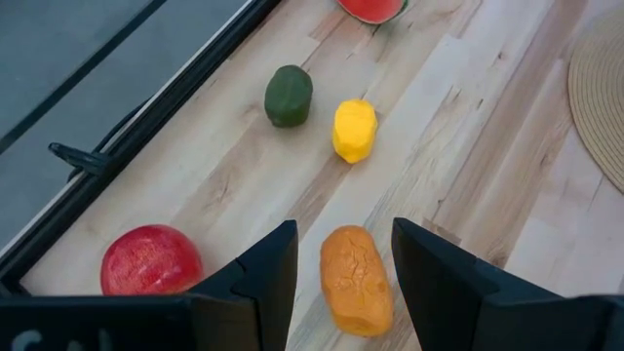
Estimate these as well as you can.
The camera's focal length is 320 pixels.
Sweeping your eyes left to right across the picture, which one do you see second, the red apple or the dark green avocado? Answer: The dark green avocado
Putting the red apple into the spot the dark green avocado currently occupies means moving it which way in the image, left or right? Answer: Right
